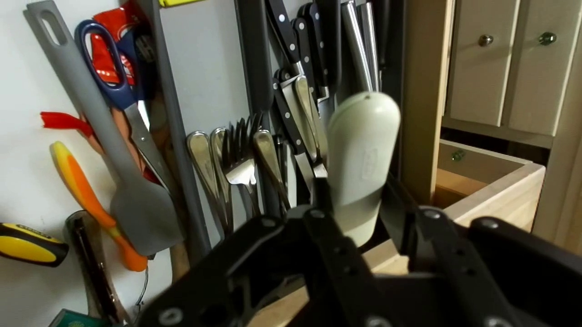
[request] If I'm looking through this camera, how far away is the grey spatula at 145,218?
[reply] Looks like 0.361 metres.
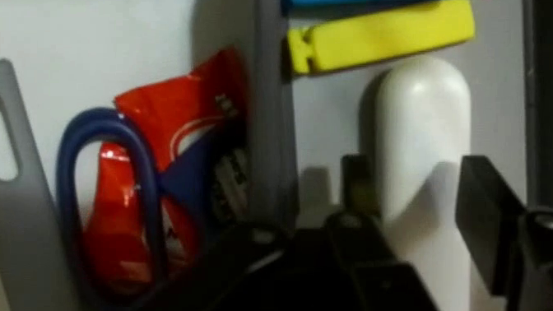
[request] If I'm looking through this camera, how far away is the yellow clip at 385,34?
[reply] Looks like 0.180 metres.
